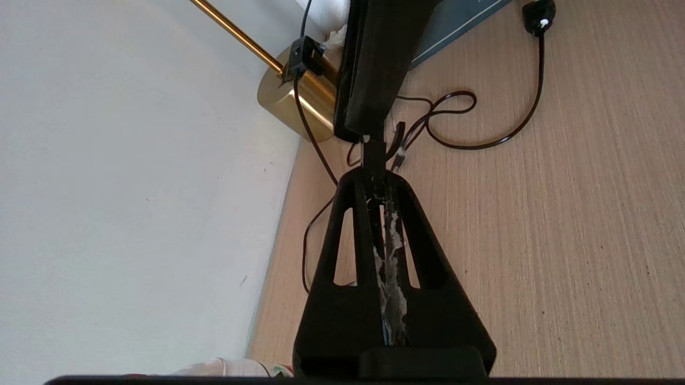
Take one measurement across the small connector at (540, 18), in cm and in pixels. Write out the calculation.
Physical span ≈ 2.9 cm
Opposite edges: (523, 18), (553, 18)
Span in pixels = 553 - 523 = 30 px
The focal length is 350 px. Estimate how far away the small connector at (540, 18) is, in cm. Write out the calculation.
Distance = focal length * physical span / span in pixels = 350 * 2.9 / 30 = 33.8 cm
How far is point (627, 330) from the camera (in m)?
0.235
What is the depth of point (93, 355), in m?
0.335
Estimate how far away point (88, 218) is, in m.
0.351
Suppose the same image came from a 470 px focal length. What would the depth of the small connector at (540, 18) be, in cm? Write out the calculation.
Distance = focal length * physical span / span in pixels = 470 * 2.9 / 30 = 45.4 cm
